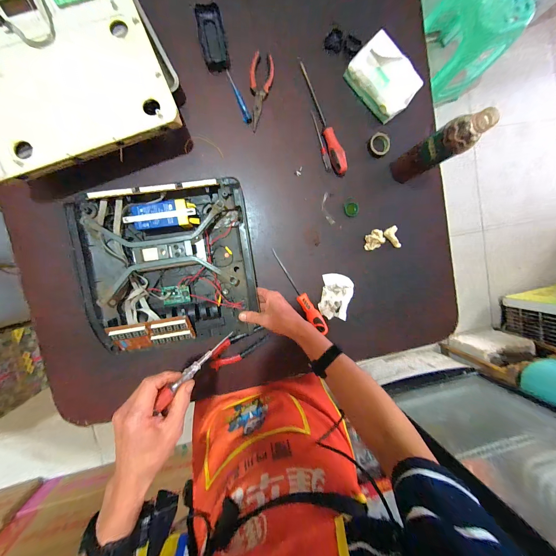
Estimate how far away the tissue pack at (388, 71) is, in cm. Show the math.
Edges: (359, 50), (407, 107)
Real size across the line of sight: about 16.0 cm
Size in pixels = sqrt((407 - 359)^2 + (107 - 50)^2) = 75 px
Focal length: about 240 px
Distance = focal length * real size / size in pixels = 240 * 16.0 / 75 = 51.2 cm
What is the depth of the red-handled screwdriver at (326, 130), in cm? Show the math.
Edges: (302, 61), (339, 176)
Real size across the line of sight: about 26.8 cm
Size in pixels = sqrt((339 - 302)^2 + (176 - 61)^2) = 121 px
Distance = focal length * real size / size in pixels = 240 * 26.8 / 121 = 53.2 cm
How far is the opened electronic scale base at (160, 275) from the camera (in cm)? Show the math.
Edges: (78, 277), (252, 248)
Real size across the line of sight: about 35.7 cm
Size in pixels = sqrt((252 - 78)^2 + (277 - 248)^2) = 176 px
Distance = focal length * real size / size in pixels = 240 * 35.7 / 176 = 48.7 cm
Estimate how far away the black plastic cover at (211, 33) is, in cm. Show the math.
Edges: (204, 3), (218, 73)
Real size across the line of sight: about 14.8 cm
Size in pixels = sqrt((218 - 204)^2 + (73 - 3)^2) = 71 px
Distance = focal length * real size / size in pixels = 240 * 14.8 / 71 = 50.0 cm
